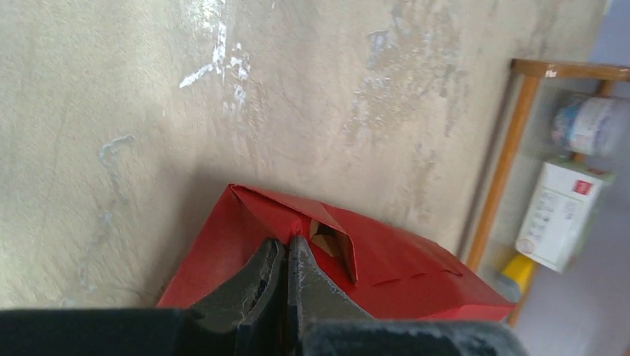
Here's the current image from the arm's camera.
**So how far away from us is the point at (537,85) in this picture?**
31.1 cm

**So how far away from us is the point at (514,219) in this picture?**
42.6 cm

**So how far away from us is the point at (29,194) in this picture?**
14.9 cm

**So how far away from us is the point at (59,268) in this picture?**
16.7 cm

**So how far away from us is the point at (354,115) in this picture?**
23.8 cm

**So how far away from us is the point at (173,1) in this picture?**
15.5 cm

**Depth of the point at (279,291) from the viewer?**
9.2 cm

